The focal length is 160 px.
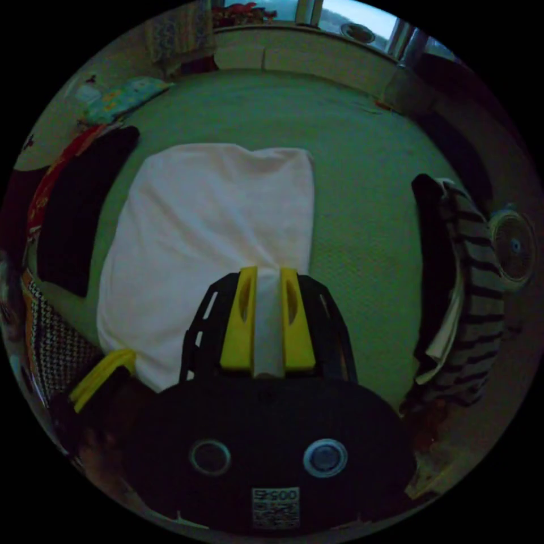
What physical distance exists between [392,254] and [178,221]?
389 millimetres

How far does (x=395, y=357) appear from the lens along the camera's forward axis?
21.6 centimetres

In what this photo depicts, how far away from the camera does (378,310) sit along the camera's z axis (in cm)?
23.1

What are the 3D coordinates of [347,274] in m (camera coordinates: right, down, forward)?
(0.121, -0.005, 0.241)

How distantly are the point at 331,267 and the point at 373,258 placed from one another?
0.09m

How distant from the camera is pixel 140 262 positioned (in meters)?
0.22

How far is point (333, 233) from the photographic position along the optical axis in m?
0.25

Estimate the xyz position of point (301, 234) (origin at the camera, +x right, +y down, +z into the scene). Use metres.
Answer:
(0.044, -0.066, 0.238)

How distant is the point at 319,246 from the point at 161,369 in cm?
32.6

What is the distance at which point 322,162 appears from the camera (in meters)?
0.28

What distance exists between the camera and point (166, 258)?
22.0 cm

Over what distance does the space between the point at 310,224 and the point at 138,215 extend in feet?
1.06

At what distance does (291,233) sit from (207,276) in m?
0.14

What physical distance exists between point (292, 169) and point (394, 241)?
0.797 ft

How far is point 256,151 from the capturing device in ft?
0.85

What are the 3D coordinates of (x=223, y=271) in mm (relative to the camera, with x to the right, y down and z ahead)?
(-70, -9, 220)

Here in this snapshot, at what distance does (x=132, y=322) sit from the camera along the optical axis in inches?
7.87

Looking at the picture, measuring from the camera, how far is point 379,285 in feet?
0.78
